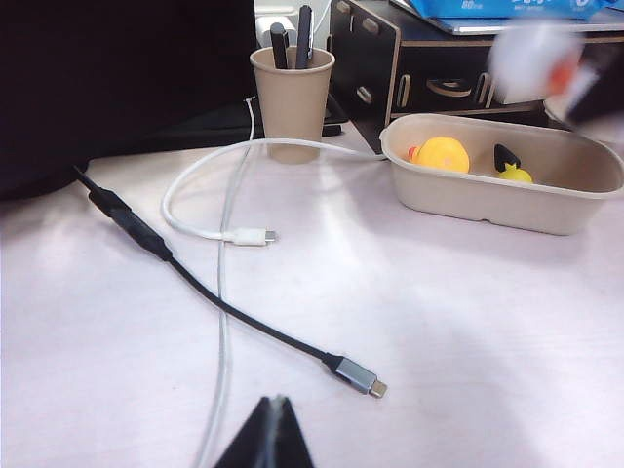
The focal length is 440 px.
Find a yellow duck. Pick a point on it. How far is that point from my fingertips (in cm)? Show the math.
Where the fingertips would meet: at (277, 412), depth ≈ 9.5 cm
Yellow duck: at (444, 155), depth ≈ 37.6 cm
Ahead = object depth - fingertip depth = 37.6 - 9.5 = 28.1 cm
Right of the fingertips ≈ 11.4 cm
Down from the fingertips ≈ -10.6 cm
Distance = √(ahead² + right² + down²) = √(28.1² + 11.4² + (-10.6)²) = 32.1 cm
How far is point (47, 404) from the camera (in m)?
0.23
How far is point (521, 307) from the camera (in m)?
0.29
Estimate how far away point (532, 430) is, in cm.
22.2
